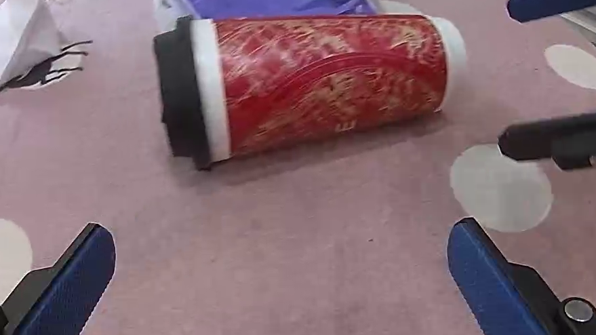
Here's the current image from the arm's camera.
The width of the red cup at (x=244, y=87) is 2.6 inches.
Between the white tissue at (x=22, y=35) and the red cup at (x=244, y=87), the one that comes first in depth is the red cup.
